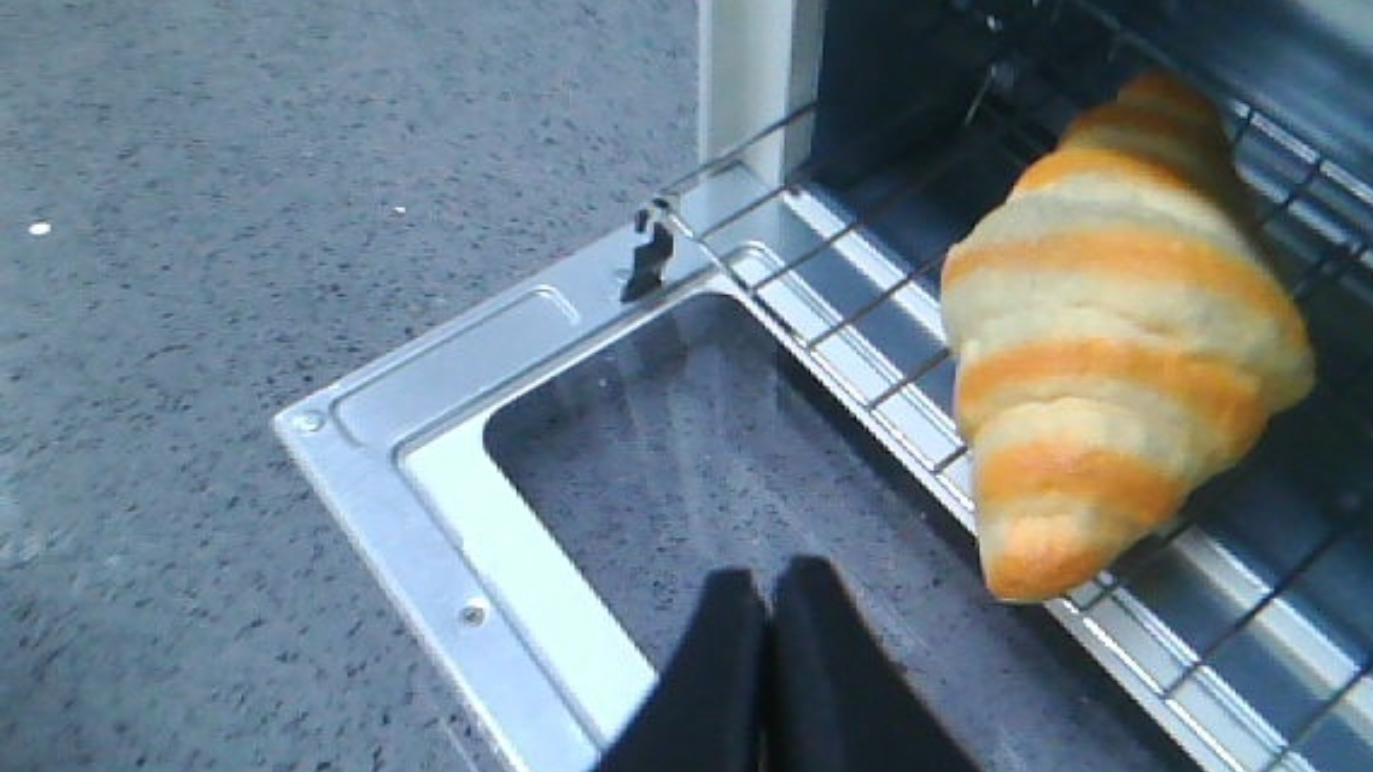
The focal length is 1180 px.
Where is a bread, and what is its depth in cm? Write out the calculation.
Location: (1128, 338)
Edge pixels: (956, 395), (1268, 265)
Apparent span = √((1268 − 956)² + (395 − 265)²) = 338 px
Physical span ≈ 7.2 cm
Distance from the camera = focal length × physical span ÷ apparent span = 1180 × 7.2 ÷ 338 = 25.1 cm
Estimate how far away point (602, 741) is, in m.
0.268
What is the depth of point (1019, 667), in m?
0.325
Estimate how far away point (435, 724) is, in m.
0.302
